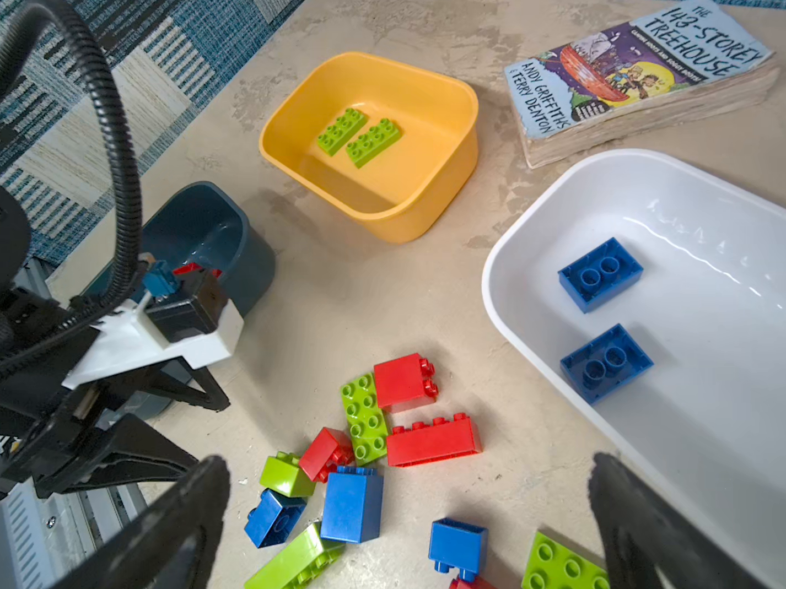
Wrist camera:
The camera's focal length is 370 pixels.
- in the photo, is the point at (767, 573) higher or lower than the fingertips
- Lower.
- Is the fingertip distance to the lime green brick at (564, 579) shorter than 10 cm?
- No.
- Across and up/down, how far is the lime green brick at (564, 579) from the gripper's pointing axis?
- 9.5 cm to the right, 17.3 cm down.
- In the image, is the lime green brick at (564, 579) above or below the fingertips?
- Below.
